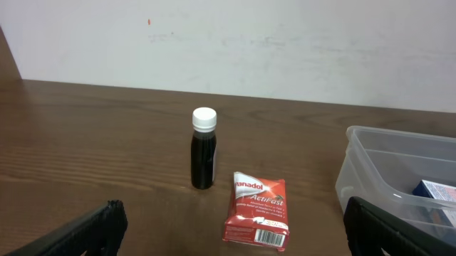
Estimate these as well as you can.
What distance along the pointing axis separates the jaws from the white cap?
a. 7.5 inches b. 3.6 inches c. 5.2 inches
a
Do I correct left or right to get aligned with the white cap?
a. left b. right
a
